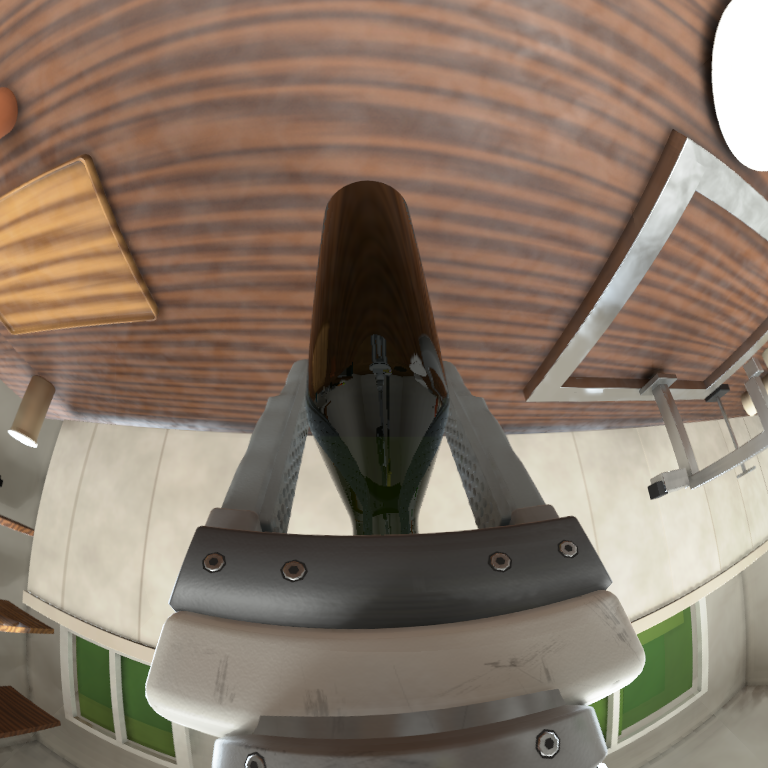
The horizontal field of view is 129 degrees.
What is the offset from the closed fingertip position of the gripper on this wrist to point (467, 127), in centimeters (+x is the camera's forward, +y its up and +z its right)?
(11.0, 26.2, 9.2)

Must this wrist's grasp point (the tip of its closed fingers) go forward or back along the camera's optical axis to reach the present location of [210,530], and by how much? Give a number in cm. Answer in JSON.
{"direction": "back", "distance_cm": 11.1}

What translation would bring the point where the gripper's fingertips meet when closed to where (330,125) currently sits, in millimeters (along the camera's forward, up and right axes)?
(108, 259, -49)

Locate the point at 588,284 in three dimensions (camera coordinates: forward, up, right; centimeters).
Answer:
(45.8, 15.7, 32.3)

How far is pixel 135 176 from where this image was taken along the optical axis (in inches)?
11.10

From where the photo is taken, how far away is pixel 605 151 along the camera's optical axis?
276mm

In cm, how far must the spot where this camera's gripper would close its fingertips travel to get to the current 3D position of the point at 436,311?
37.5

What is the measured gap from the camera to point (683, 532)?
690 mm

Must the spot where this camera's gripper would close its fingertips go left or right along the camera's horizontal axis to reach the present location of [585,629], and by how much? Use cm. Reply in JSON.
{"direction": "right", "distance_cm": 3.8}

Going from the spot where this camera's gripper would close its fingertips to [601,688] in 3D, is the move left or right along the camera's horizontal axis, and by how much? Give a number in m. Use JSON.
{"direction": "right", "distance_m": 0.038}

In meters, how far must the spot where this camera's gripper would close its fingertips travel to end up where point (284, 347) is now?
0.448

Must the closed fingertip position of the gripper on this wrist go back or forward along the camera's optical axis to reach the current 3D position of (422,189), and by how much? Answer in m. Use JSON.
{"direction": "forward", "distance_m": 0.177}

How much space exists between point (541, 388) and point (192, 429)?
90.3cm

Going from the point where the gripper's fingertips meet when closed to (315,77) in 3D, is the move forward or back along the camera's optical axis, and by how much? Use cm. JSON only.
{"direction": "forward", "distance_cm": 6.1}

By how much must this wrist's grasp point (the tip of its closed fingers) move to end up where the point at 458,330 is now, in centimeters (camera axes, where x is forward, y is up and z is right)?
(38.7, 8.5, 12.9)

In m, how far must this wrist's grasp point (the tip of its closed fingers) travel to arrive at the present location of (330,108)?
0.289

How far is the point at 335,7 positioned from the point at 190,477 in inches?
35.61

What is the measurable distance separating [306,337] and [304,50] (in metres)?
0.429

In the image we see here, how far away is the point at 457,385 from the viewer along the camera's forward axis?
0.141 m

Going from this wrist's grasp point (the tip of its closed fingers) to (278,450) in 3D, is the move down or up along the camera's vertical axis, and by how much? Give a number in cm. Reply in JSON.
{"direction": "down", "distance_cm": 2.4}
